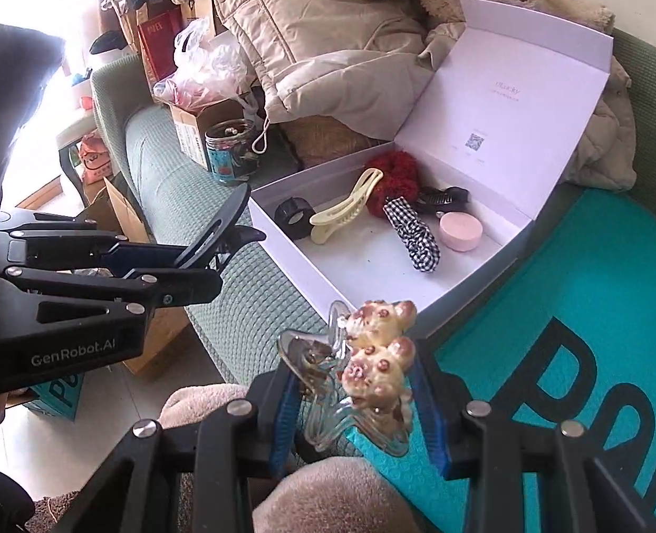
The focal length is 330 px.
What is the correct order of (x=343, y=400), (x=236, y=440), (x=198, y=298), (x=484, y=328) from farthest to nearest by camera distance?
(x=484, y=328), (x=198, y=298), (x=343, y=400), (x=236, y=440)

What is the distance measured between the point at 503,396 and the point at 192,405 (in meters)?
0.247

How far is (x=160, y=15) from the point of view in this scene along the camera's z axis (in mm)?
588

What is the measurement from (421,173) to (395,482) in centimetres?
36.1

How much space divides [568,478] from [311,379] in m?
0.082

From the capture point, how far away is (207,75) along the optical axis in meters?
0.404

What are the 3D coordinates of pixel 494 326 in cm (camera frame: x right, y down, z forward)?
(15.7, 5.7, 27.3)

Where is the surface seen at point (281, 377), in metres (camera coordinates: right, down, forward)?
(-0.015, 0.034, 0.096)

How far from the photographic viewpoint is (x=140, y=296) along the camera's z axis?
0.376 feet

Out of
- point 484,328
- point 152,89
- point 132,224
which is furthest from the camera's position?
point 152,89

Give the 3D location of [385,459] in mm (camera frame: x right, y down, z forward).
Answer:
(38, 137, 198)

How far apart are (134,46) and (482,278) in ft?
3.614

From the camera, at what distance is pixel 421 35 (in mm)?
413

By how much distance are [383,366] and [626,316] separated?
377 mm

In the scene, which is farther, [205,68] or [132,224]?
[132,224]

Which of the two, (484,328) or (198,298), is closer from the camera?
(198,298)

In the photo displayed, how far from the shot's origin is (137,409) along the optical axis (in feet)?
2.107

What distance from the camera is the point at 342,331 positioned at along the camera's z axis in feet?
0.362

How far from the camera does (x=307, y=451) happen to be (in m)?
0.249

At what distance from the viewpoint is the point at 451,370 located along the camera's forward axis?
24.7cm

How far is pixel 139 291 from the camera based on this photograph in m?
0.115
